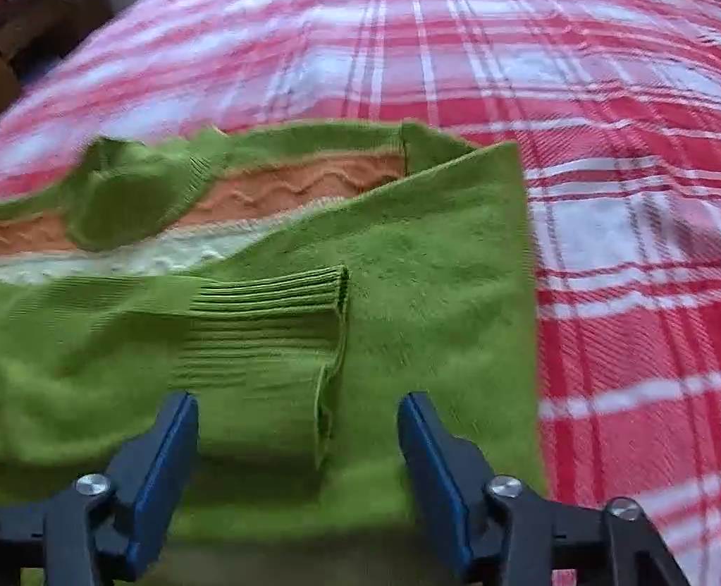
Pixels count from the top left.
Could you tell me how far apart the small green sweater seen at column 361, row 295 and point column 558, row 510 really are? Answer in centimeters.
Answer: About 10.3 centimeters apart.
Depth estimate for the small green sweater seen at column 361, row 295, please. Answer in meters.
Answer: Close to 0.158 meters.
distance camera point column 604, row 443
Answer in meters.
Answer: I'd say 0.125 meters.
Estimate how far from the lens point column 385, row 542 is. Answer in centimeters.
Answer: Its depth is about 11.0 centimeters.
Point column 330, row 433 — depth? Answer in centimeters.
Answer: Looks like 12.7 centimeters.
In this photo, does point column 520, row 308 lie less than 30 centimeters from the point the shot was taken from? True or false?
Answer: True
